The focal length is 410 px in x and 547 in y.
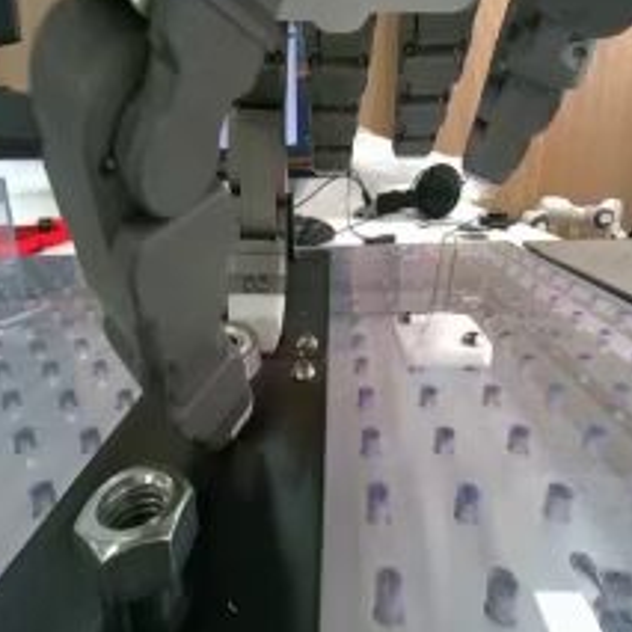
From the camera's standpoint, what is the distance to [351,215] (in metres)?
1.064

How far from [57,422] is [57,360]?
5.8cm

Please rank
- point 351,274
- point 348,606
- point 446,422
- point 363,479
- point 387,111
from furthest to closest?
1. point 387,111
2. point 351,274
3. point 446,422
4. point 363,479
5. point 348,606

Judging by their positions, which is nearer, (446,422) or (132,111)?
(132,111)

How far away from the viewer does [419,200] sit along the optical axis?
0.955m

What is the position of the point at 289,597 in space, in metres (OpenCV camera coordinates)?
(-0.005, 0.043, 0.082)

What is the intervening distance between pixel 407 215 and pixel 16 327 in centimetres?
89.3

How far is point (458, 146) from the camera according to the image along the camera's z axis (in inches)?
92.66

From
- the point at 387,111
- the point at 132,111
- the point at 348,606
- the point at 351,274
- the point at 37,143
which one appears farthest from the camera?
the point at 387,111

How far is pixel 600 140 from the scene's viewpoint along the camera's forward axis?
8.064 ft

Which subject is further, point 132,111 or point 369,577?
point 369,577

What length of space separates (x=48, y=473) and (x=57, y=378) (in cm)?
6.6

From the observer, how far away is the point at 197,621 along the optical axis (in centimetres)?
7.8

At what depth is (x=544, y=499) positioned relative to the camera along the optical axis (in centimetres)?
11.1

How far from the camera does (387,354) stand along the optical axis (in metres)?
0.191

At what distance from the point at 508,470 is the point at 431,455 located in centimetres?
2.2

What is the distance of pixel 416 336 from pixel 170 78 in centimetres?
15.1

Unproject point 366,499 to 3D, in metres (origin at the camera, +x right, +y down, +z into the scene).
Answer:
(0.014, 0.039, 0.114)

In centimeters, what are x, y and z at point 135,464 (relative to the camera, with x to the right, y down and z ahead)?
(-5.2, 3.2, 11.6)

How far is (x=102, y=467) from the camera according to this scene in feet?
0.378

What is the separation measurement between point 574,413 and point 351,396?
0.262 feet

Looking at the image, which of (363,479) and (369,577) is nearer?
(369,577)

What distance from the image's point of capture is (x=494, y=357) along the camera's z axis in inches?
7.26
